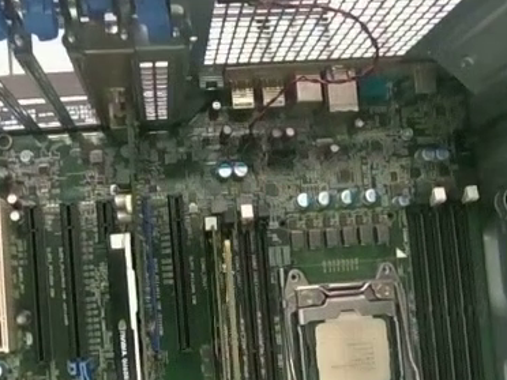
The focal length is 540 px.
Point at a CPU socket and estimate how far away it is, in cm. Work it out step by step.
Location: (352, 352)
Edges: (285, 358), (412, 347)
Span in the image = sqrt((412 - 285)**2 + (358 - 347)**2) = 127 px
Actual span ~ 7.7 cm
Depth = focal length * actual span / span in the image = 540 * 7.7 / 127 = 32.7 cm
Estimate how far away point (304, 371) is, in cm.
31.3
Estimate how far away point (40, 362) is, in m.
0.306
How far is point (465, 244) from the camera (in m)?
0.327
